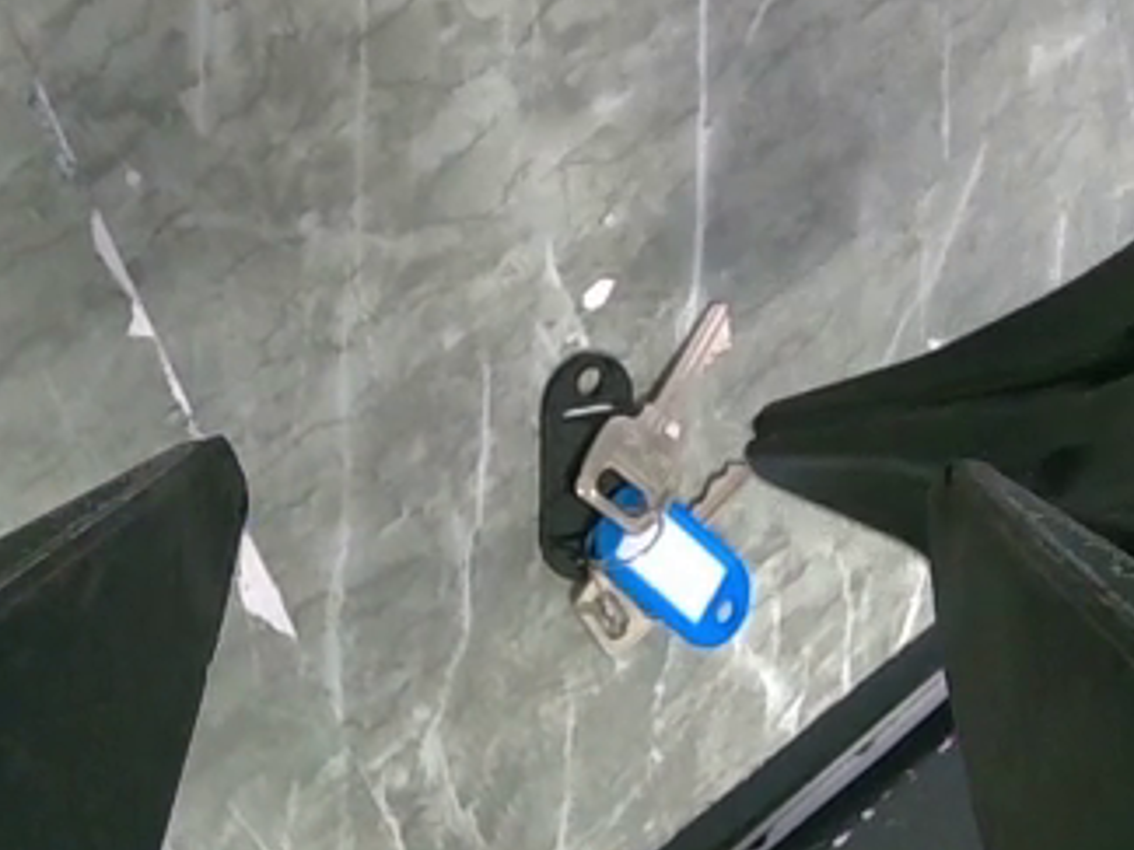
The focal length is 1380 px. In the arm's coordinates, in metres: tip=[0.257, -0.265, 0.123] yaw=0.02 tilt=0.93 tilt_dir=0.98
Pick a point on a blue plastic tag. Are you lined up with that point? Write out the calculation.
Blue plastic tag: at (680, 571)
Going straight down, the gripper lands at: (212, 334)
Offset right in the picture: about 0.099 m
Offset up in the picture: about -0.061 m
Picture right, in the arm's axes = (cos(yaw), sin(yaw)) = (cos(0.02), sin(0.02)) = (1.000, 0.020)
Picture up, in the arm's axes = (-sin(yaw), cos(yaw)) = (-0.020, 1.000)
Move = offset right * picture right + offset up * picture up = 0.099 * (1.000, 0.020) + (-0.061) * (-0.020, 1.000) = (0.100, -0.059) m
Target = tip + move = (0.257, -0.265) + (0.100, -0.059) = (0.357, -0.324) m
Distance to move = sqrt(0.100^2 + (-0.059)^2) = 0.116 m
Lined up (within 0.02 m)? 0.116 >= 0.02, so no
